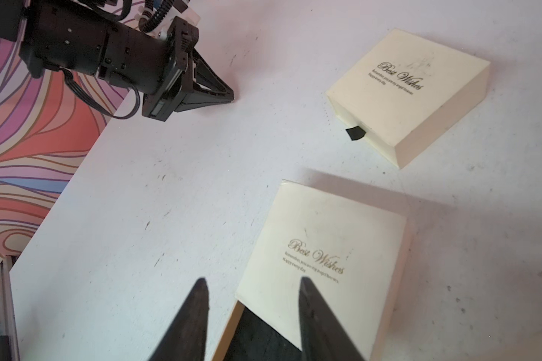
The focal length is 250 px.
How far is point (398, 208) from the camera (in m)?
0.19
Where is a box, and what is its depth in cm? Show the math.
Position in the image: (415, 84)
Edge pixels: (374, 47), (448, 127)
Apparent span = √((448 − 374)² + (127 − 47)²) = 109 px
Physical span ≈ 8.5 cm
Depth = focal length × physical span ÷ apparent span = 250 × 8.5 ÷ 109 = 19.5 cm
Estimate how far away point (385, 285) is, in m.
0.14
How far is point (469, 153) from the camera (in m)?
0.18
